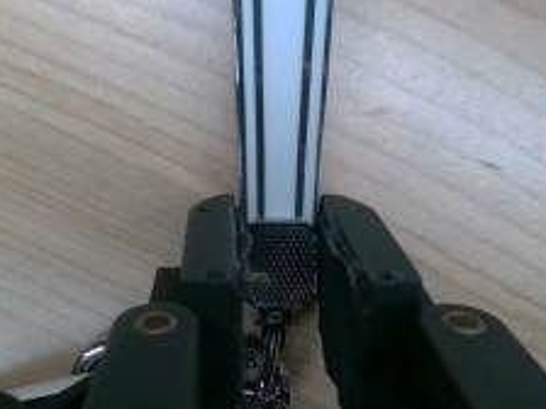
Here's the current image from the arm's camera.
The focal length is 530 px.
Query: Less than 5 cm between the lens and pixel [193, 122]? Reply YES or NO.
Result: NO
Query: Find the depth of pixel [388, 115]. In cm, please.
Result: Roughly 11.1 cm
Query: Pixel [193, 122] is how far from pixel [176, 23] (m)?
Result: Roughly 0.021 m
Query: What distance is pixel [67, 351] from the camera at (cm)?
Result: Roughly 11.3 cm
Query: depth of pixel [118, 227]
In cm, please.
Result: Roughly 11.1 cm
